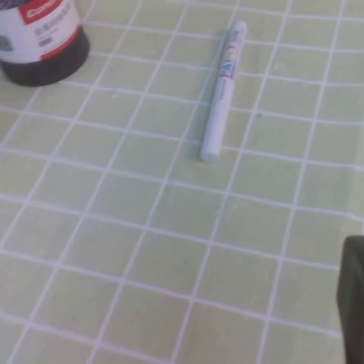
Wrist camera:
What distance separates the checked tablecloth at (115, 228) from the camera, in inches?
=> About 12.7 in
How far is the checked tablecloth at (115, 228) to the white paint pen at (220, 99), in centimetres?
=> About 13.7 cm
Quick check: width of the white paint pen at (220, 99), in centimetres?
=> About 1.5 cm
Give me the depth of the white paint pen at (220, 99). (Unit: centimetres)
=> About 37.5 cm
